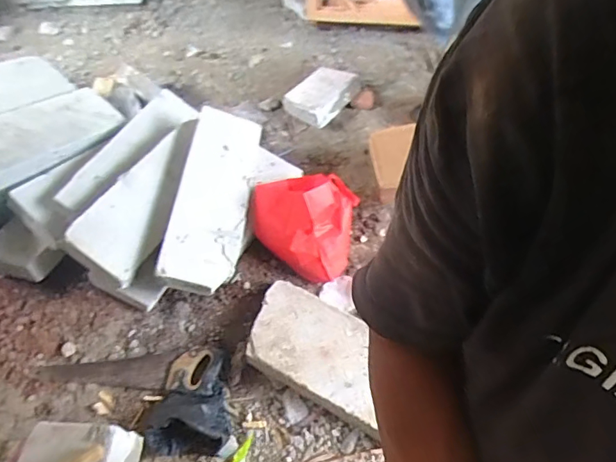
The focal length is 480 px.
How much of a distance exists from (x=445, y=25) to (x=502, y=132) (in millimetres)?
1729

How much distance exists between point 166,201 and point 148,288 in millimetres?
270

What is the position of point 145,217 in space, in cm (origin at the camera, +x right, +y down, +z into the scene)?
(-47.2, -3.9, 142.4)

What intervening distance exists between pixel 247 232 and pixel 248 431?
0.53m

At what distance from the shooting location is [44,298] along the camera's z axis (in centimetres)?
140.1

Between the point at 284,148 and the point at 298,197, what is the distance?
1.455 ft

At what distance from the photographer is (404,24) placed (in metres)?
2.19

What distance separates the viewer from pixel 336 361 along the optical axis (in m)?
1.25

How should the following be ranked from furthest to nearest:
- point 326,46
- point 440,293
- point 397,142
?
point 326,46, point 397,142, point 440,293

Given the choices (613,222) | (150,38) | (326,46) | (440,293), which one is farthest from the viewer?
(150,38)

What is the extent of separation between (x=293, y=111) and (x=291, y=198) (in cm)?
57.9

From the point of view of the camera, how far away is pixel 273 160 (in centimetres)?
159.6

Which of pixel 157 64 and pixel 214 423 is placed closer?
pixel 214 423

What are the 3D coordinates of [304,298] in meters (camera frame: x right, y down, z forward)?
(-0.010, 0.193, 1.371)

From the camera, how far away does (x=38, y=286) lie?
4.690ft

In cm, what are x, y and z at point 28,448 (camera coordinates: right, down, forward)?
(-58.2, 45.5, 103.1)

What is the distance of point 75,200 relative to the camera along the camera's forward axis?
4.560ft

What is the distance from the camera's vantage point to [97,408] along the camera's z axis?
1278mm

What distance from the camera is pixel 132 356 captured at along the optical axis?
135.6cm

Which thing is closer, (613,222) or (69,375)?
(613,222)

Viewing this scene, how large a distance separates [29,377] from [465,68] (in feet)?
4.76

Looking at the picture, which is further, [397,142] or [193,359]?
[397,142]

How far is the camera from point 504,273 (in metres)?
0.21
